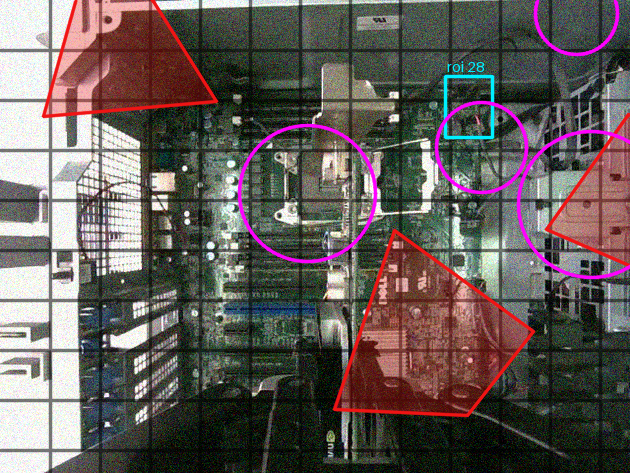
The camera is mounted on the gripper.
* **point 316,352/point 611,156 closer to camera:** point 316,352
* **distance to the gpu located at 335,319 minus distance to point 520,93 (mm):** -227
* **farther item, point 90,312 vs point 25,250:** point 25,250
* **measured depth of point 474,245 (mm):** 362
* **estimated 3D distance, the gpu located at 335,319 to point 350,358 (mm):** 15
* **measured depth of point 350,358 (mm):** 140
